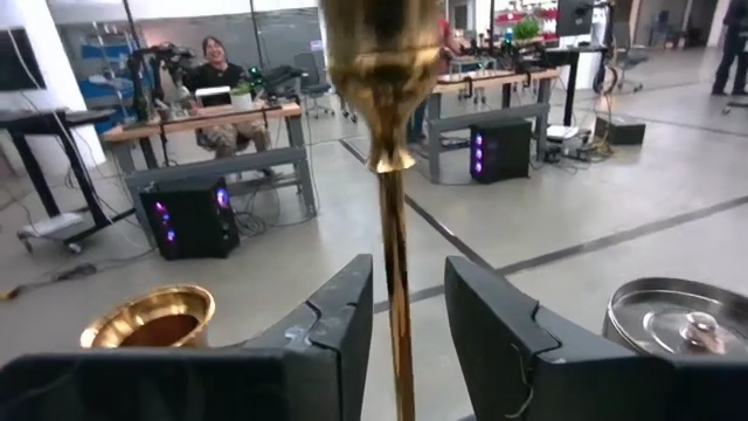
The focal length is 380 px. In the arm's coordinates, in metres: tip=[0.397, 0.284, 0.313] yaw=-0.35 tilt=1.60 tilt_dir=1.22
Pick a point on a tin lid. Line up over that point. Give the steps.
Tin lid: at (684, 322)
Spot straight below the gripper: (411, 279)
Error right in the picture: about 0.140 m
Error up in the picture: about 0.061 m, ignoring height (the point only appears below the landing spot because of the viewpoint)
Picture right, in the arm's axes = (cos(yaw), sin(yaw)) = (cos(-0.35), sin(-0.35)) = (0.939, -0.343)
Picture up, in the arm's axes = (-sin(yaw), cos(yaw)) = (0.343, 0.939)
Move = error right * picture right + error up * picture up = 0.140 * (0.939, -0.343) + 0.061 * (0.343, 0.939) = (0.152, 0.009) m
Goal = tip + move = (0.397, 0.284) + (0.152, 0.009) = (0.549, 0.293) m
Distance to move = sqrt(0.152^2 + 0.009^2) = 0.152 m
Lined up before the move (within 0.02 m)? 0.152 >= 0.02, so no
